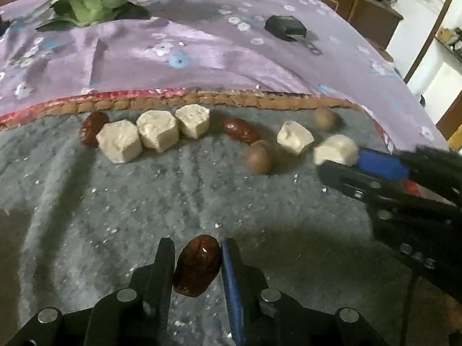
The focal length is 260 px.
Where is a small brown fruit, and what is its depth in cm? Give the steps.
Location: (261, 152)
Edges: (259, 140), (259, 174)
Apparent span = 174 - 140 = 34 px
True span ≈ 2.3 cm
Distance from the camera = focal length × true span / apparent span = 260 × 2.3 / 34 = 17.6 cm
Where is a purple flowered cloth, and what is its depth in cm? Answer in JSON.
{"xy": [205, 36], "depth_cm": 26.3}
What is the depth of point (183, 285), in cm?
11.3
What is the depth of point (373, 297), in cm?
13.7
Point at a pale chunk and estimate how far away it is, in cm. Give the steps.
Location: (118, 139)
Edges: (99, 148), (138, 136)
Apparent span = √((138 - 99)² + (148 - 136)²) = 41 px
True span ≈ 2.7 cm
Distance from the camera = focal length × true span / apparent span = 260 × 2.7 / 41 = 17.1 cm
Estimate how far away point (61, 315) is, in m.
0.067
